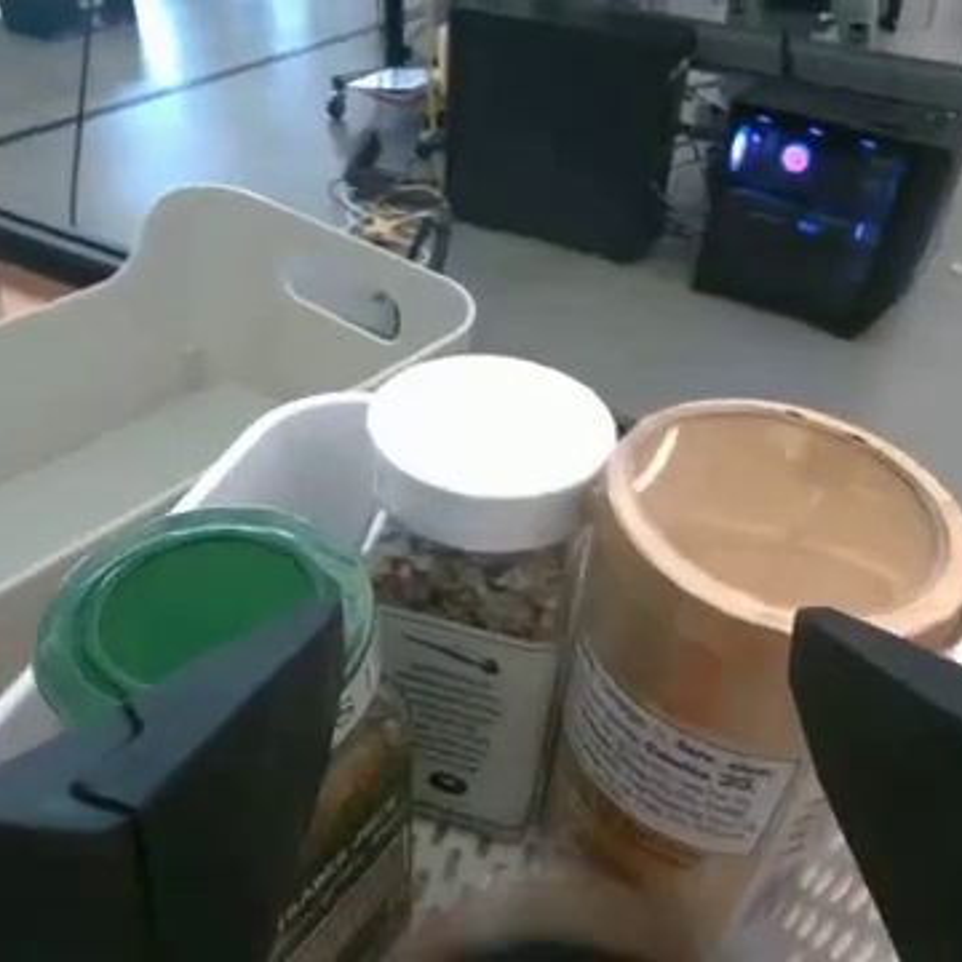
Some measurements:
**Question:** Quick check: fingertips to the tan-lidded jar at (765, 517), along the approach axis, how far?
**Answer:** It's 3.0 cm.

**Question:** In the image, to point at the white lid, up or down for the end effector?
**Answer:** Direction: up.

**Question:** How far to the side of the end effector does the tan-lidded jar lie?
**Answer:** Something like 3.1 cm to the right.

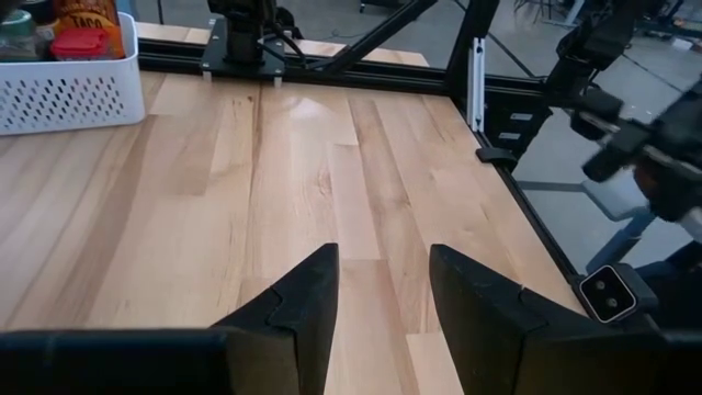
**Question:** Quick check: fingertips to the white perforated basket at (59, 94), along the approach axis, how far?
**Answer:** It's 29.8 cm.

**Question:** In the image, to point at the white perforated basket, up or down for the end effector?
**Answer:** Direction: up.

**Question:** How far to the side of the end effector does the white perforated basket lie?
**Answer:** Something like 32.9 cm to the left.

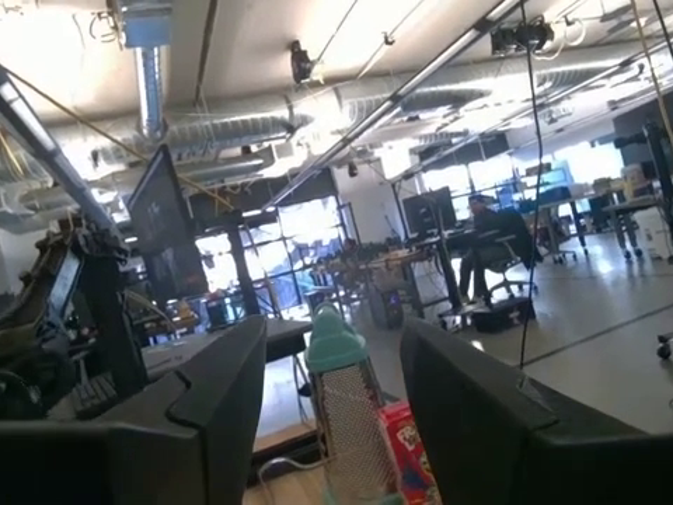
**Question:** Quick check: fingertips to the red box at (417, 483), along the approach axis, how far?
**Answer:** It's 25.3 cm.

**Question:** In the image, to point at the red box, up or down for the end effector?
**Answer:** Direction: down.

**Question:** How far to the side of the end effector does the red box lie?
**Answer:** Something like 10.9 cm to the right.

